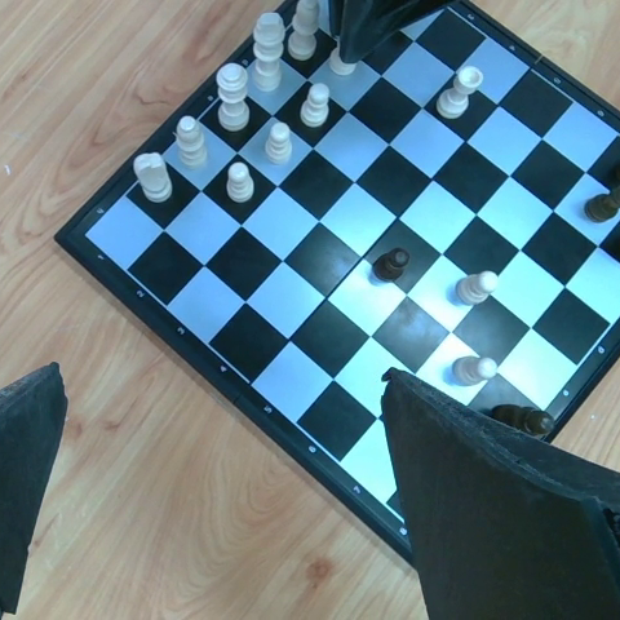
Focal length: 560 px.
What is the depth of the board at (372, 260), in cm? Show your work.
True span: about 27.9 cm
Edges: (239, 408), (551, 62)
Apparent span = sqrt((551 - 239)^2 + (408 - 62)^2) = 466 px
Depth = focal length * true span / apparent span = 560 * 27.9 / 466 = 33.5 cm
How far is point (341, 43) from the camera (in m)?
0.290
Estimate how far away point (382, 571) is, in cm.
30.6
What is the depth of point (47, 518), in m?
0.315
